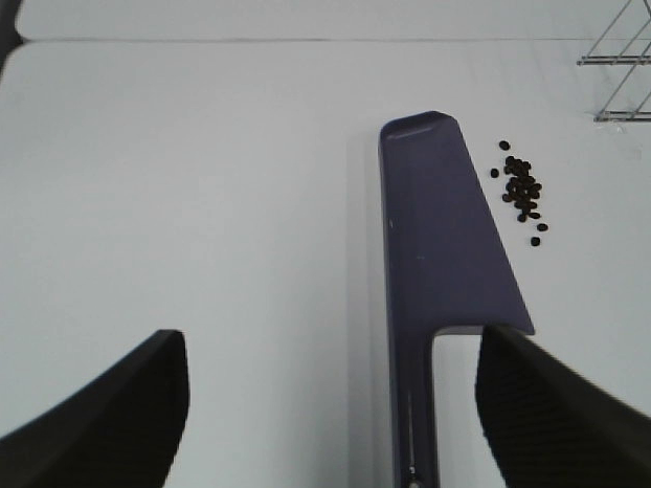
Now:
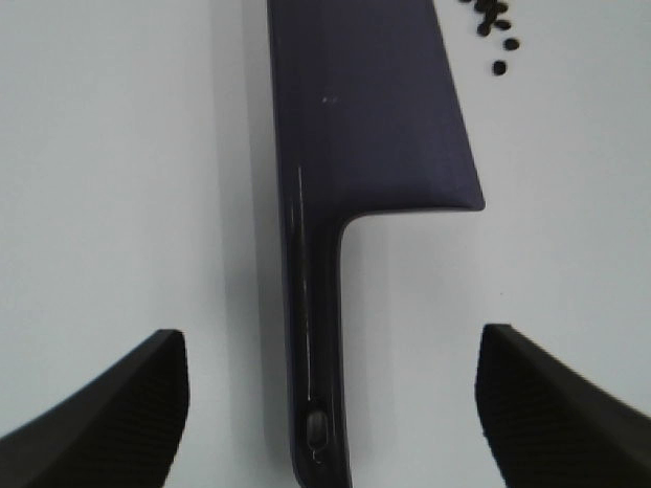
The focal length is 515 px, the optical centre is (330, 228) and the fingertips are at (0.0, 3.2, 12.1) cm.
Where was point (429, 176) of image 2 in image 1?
[491, 305]
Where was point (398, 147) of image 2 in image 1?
[469, 290]
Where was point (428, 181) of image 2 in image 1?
[490, 308]
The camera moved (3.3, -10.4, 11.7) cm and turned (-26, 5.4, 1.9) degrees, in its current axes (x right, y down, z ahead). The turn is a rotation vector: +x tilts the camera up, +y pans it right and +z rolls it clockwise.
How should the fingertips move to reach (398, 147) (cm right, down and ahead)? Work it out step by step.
In image 1: (469, 290)
Lens distortion: small
Without the rotation = (469, 290) rotated by (26, -5.4, -1.9) degrees = (421, 46)
Shift in y = 46 - 147 = -101 px
Pixels from centre = 46 - 228 = -182 px
Depth = (focal length × move down - pixels from centre × move ahead) / shift = (515 × (-10.4) - (-182) × 11.7) / (-101) = (-5356 - (-2129.4)) / (-101) = -3226.6 / (-101) = 31.9 cm
Right of the camera = (x - centre x) × depth / focal length = (398 - 330) × 31.9 / 515 = 4.2 cm
Down from the camera = (y - centre y) × depth / focal length = (147 - 228) × 31.9 / 515 = -5.0 cm
From the fingertips = (right, down, depth) - fingertips = (4.2, -5.0, 31.9) - (0.0, 3.2, 12.1) = (4.2, -8.2, 19.8) cm
Would closing now pinch that exact spot? no
